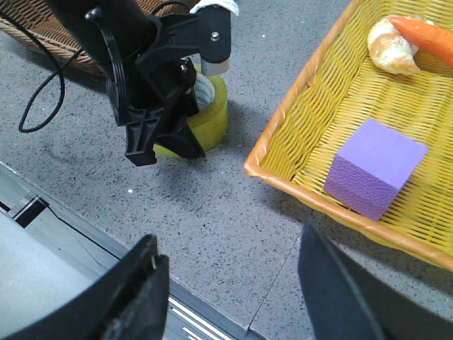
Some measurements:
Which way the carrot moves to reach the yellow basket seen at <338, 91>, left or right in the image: left.
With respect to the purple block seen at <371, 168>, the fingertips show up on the left side of the frame.
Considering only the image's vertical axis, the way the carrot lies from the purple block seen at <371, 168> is up.
